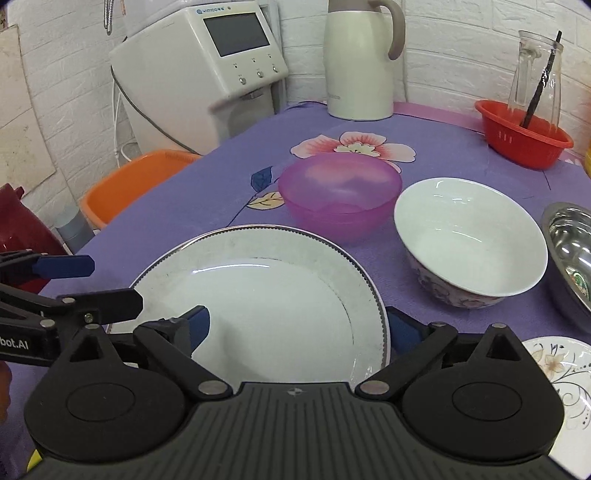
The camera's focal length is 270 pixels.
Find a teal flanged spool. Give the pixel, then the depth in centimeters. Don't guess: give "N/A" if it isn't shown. N/A
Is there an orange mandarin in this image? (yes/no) no
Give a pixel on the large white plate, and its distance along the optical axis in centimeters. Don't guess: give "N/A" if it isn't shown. 277,295, 16.0 centimetres
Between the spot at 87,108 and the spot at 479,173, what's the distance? roughly 96.9 centimetres
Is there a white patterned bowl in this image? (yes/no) yes
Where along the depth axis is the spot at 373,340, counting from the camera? roughly 11.9 centimetres
